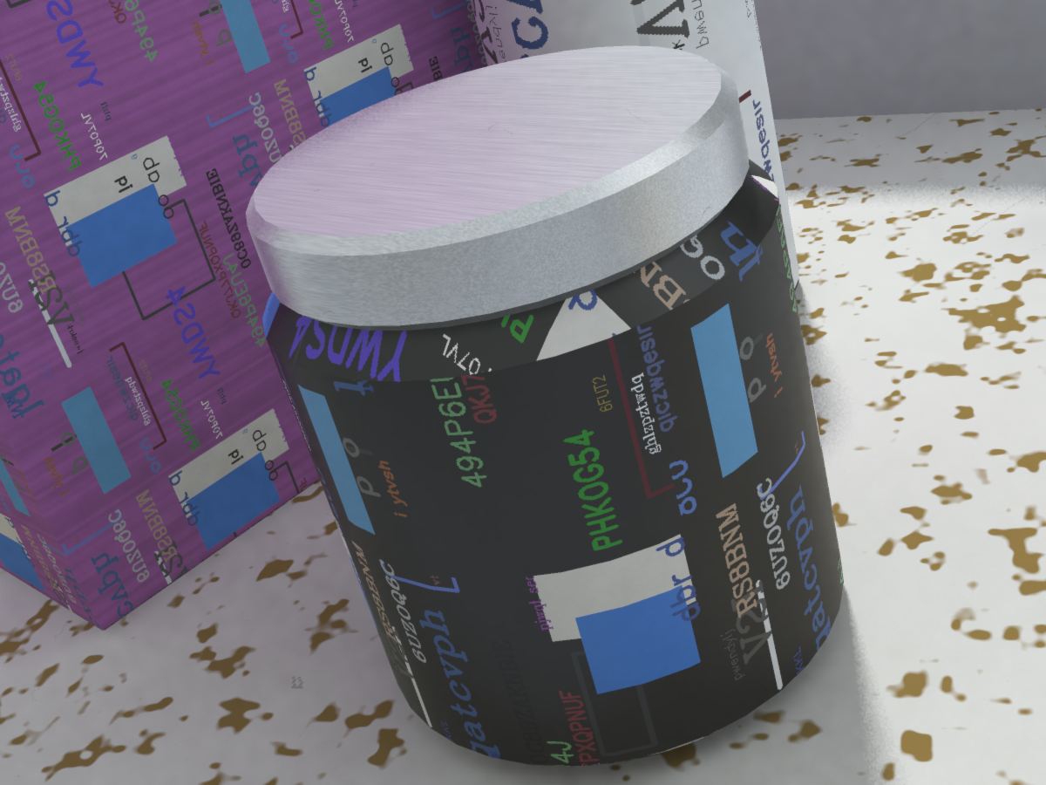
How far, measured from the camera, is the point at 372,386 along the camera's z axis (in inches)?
7.68

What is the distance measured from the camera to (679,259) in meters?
0.194

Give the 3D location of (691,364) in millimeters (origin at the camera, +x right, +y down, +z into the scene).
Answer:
(24, -4, 195)

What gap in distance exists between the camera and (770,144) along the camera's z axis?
0.335 meters

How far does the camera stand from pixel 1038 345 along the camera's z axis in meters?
0.310

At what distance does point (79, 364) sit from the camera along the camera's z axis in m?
0.288

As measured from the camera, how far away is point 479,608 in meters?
0.211

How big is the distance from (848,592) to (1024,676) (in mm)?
37

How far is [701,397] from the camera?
0.650 ft

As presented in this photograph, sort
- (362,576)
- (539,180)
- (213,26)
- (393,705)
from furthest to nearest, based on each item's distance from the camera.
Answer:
1. (213,26)
2. (393,705)
3. (362,576)
4. (539,180)

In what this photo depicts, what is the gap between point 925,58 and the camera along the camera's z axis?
44.1 centimetres

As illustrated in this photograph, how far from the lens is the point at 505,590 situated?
0.207 meters

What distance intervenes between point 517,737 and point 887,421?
0.121 m

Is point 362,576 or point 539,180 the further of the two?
point 362,576

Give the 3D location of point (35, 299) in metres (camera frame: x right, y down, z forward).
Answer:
(-0.099, -0.019, 0.278)

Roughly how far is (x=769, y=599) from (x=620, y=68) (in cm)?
9.0

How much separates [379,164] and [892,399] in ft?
0.473

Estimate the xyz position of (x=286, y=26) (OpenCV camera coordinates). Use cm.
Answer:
(-5.3, -8.2, 30.8)

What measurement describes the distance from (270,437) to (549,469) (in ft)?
0.475

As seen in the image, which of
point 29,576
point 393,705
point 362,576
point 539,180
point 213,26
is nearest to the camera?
point 539,180

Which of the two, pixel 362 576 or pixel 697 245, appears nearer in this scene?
pixel 697 245
